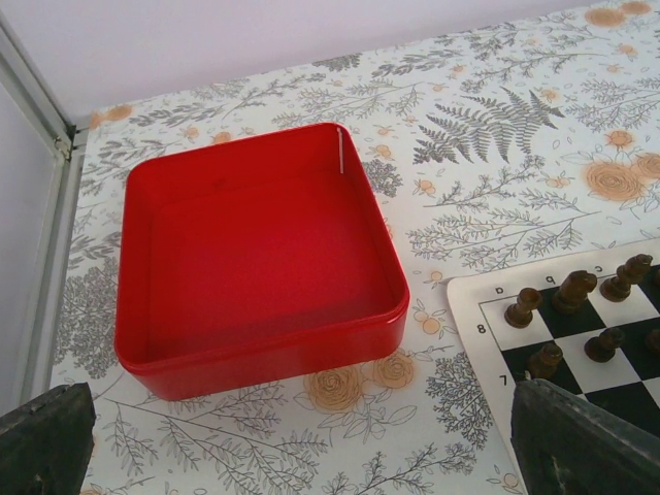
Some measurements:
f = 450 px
The estimated depth of the point at 541,104 from the camera is 45.3 centimeters.
The point at 640,208 lies at roughly 37.2 centimeters from the camera.
The point at 106,24 is at a depth of 44.4 centimeters.
The distance separating the point at 541,104 and the point at 306,294 is roughly 30.8 centimeters.
The point at 265,111 lies at roughly 47.3 centimeters from the camera.
The distance from the camera to the point at 261,121 is 46.5 centimeters.
